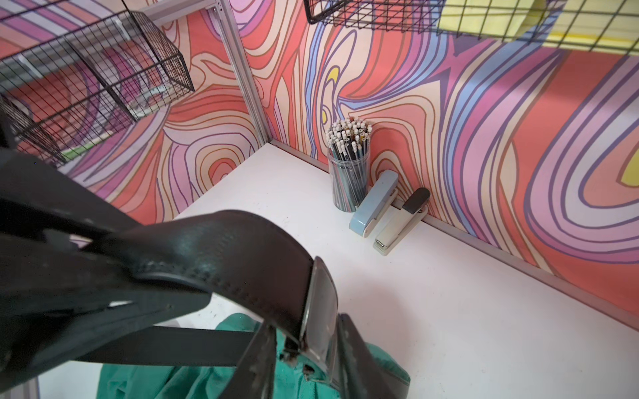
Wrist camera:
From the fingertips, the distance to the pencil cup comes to 0.375 m.
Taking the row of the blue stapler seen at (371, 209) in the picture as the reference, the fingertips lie below it.
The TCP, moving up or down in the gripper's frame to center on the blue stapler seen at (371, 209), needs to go 0.140 m down.
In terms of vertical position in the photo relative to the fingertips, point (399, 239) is further up.
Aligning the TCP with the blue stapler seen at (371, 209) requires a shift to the right.
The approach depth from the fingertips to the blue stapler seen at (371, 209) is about 0.348 m.
